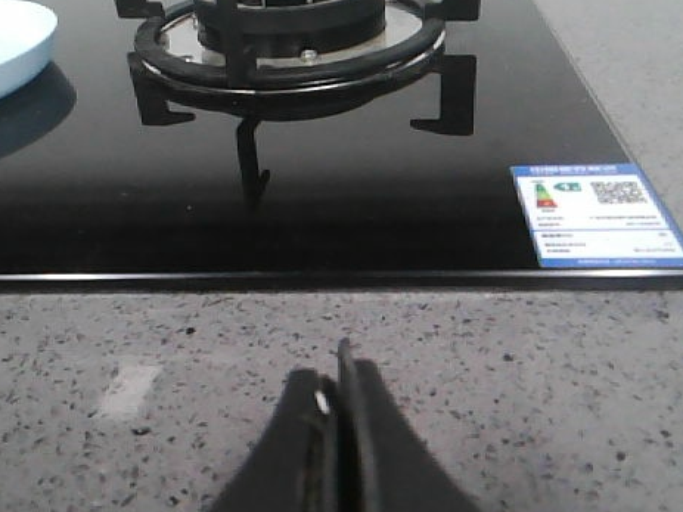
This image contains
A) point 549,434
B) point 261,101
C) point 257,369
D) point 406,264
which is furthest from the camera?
point 261,101

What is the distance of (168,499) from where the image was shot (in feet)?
0.557

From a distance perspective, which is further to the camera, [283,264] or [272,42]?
[272,42]

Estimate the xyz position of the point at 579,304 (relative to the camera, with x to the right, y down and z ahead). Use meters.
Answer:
(0.071, 0.014, 0.222)

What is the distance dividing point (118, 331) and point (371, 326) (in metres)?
0.076

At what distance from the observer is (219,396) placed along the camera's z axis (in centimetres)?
19.6

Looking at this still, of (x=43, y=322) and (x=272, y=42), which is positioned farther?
(x=272, y=42)

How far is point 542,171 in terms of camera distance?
0.907 feet

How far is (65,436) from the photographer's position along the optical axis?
0.186 meters

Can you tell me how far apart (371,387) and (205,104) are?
271 mm

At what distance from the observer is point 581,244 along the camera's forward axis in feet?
0.774

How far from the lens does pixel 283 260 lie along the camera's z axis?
23.8 cm

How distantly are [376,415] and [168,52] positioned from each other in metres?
0.345

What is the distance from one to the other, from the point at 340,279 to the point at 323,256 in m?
0.012

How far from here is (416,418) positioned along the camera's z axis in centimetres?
18.7

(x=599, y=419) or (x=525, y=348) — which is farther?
(x=525, y=348)

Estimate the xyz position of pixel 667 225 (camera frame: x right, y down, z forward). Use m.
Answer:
(0.107, -0.010, 0.244)

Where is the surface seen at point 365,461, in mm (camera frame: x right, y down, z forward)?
(3, 23, 85)

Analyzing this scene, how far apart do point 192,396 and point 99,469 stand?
0.098 ft

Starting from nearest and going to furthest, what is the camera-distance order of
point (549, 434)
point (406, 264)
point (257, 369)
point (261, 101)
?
point (549, 434), point (257, 369), point (406, 264), point (261, 101)

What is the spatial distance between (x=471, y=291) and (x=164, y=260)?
0.330 feet

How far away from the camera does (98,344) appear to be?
0.705 feet

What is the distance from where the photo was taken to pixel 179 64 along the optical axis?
1.211ft
